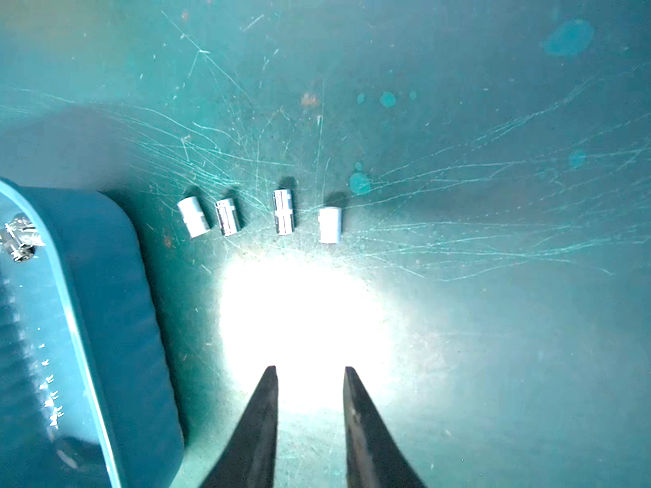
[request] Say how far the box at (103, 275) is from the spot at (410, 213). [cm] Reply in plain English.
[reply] Around 18.0 cm, point to point.
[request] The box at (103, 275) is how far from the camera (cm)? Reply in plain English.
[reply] The box at (103, 275) sits about 14.8 cm away.
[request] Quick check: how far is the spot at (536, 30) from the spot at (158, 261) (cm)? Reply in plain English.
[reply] My estimate is 25.3 cm.
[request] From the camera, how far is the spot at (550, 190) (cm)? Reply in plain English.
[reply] It's about 15.1 cm away.
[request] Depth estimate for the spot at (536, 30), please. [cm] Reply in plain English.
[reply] Approximately 14.1 cm.
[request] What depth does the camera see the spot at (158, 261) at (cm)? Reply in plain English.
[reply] Depth: 18.9 cm.
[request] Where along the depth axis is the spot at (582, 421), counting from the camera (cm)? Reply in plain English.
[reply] Somewhere near 16.9 cm.
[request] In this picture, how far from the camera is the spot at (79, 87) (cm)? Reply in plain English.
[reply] It's roughly 17.5 cm from the lens.
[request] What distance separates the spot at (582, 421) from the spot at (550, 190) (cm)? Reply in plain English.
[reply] My estimate is 12.3 cm.
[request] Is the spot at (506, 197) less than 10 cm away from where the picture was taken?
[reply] no
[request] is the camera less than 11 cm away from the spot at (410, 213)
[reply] no
